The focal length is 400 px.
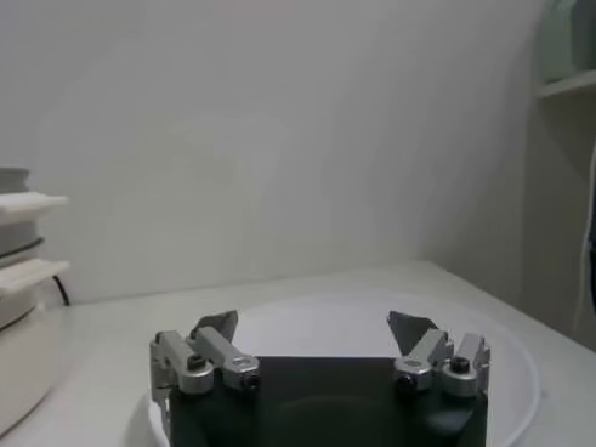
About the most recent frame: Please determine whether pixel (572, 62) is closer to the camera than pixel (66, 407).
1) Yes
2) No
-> 2
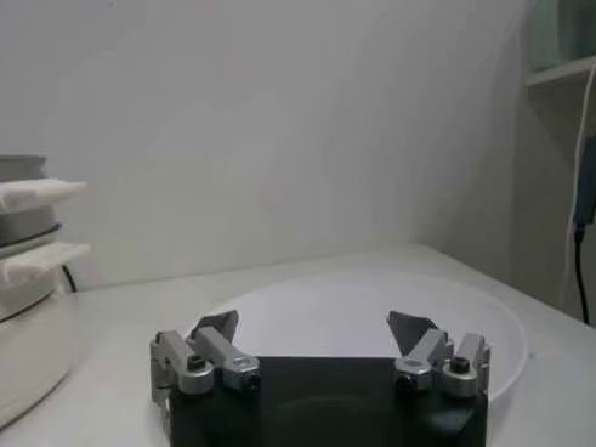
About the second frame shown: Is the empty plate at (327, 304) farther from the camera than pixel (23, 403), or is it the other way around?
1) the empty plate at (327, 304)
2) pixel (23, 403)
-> 1
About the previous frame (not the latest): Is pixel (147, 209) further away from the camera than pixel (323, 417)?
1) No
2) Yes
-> 2
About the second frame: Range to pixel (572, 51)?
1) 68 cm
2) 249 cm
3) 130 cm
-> 1
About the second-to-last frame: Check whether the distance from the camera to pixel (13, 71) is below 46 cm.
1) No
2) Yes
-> 1
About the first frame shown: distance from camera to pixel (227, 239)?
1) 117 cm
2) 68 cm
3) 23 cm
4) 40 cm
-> 2
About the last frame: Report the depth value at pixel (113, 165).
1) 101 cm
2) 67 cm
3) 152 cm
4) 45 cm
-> 2
